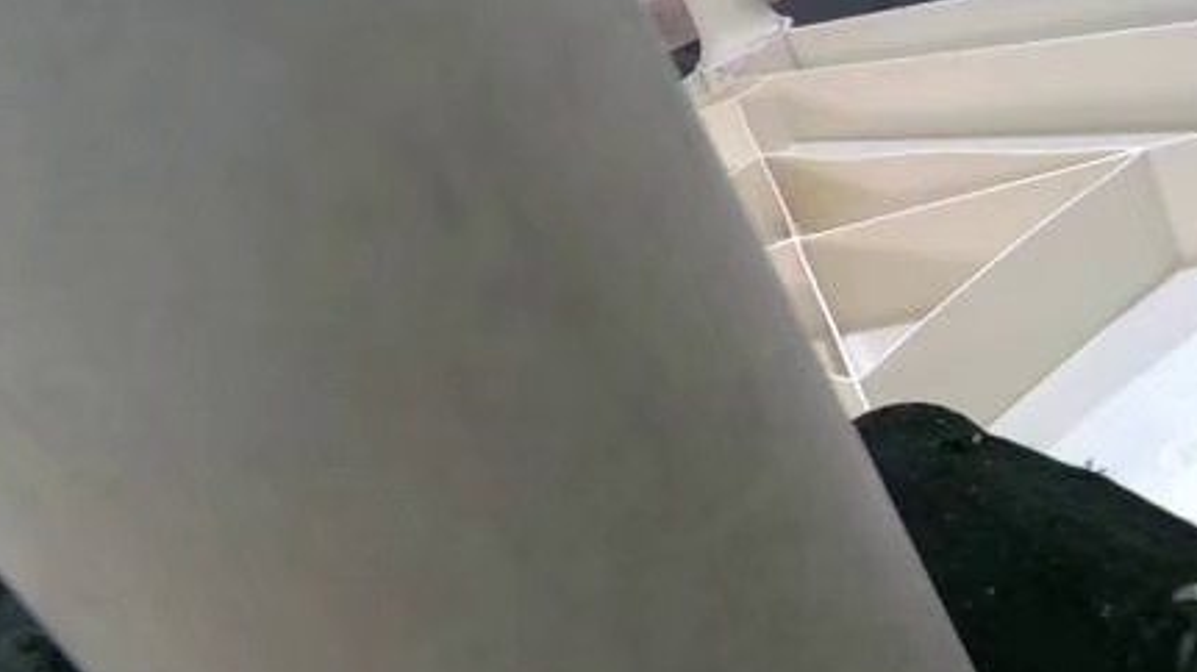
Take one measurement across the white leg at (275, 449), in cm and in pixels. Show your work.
Actual span ≈ 4.3 cm
Endpoints: (8, 583), (743, 216)
Apparent span = √((743 − 8)² + (583 − 216)²) = 822 px
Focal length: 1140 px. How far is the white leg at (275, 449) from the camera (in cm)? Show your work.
Depth = focal length × actual span / apparent span = 1140 × 4.3 / 822 = 6.0 cm
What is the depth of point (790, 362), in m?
0.061
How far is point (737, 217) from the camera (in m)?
0.060
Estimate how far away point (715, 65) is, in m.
0.595
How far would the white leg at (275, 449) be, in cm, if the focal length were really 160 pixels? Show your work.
Depth = focal length × actual span / apparent span = 160 × 4.3 / 822 = 0.8 cm
